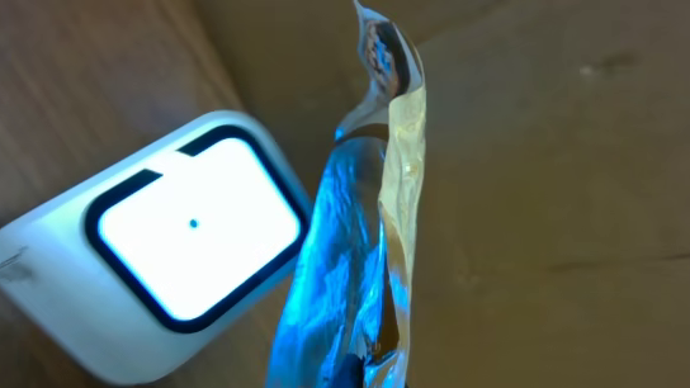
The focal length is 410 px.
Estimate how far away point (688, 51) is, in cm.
16.6
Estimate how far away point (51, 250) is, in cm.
16.0
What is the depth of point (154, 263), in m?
0.178
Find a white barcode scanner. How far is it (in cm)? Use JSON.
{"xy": [150, 254], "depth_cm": 17.7}
